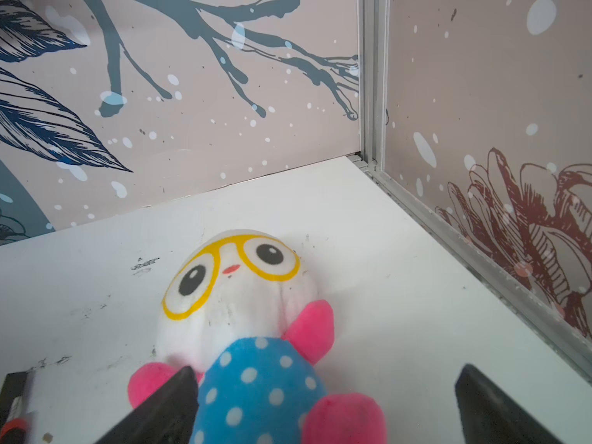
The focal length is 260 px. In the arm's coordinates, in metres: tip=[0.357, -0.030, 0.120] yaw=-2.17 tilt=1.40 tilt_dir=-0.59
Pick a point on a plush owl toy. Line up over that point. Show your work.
Plush owl toy: at (247, 322)
Where the gripper would land: (331, 421)
Gap right in the image ≈ -0.051 m
Gap up in the image ≈ 0.051 m
Image right, in the arm's axes = (cos(yaw), sin(yaw)) = (cos(-2.17), sin(-2.17)) = (-0.564, -0.826)
Image up, in the arm's axes = (-sin(yaw), cos(yaw)) = (0.826, -0.564)
Move = gap right × image right + gap up × image up = -0.051 × (-0.564, -0.826) + 0.051 × (0.826, -0.564) = (0.071, 0.013) m
Target = tip + move = (0.357, -0.030) + (0.071, 0.013) = (0.428, -0.017) m
Distance to move = √(0.071² + 0.013²) = 0.072 m
Lined up to begin with (within 0.02 m)? 0.072 ≥ 0.02, so no
